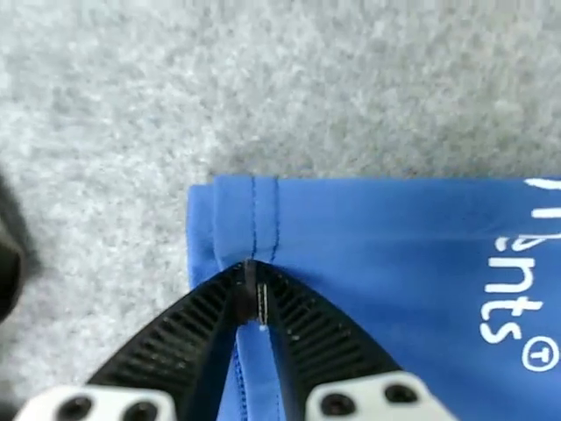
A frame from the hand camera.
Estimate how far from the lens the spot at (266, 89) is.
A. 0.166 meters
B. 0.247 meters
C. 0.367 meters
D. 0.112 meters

D. 0.112 meters

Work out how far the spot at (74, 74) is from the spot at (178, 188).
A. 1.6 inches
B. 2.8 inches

A. 1.6 inches

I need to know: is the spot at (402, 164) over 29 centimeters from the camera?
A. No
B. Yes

A. No

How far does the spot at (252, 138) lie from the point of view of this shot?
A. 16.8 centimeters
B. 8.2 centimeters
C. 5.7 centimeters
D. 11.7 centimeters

D. 11.7 centimeters

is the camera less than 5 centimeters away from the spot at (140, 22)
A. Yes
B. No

B. No

